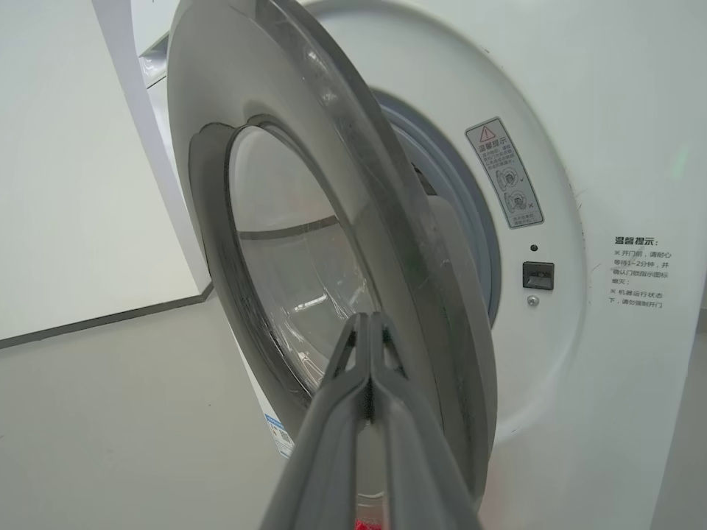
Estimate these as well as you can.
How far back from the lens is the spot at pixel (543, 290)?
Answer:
Around 28 centimeters
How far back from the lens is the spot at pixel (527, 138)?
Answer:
Around 24 centimeters
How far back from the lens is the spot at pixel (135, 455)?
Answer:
Around 85 centimeters
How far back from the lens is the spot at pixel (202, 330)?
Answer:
Around 141 centimeters
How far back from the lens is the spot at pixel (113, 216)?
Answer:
Around 144 centimeters
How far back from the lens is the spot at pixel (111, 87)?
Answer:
Around 126 centimeters
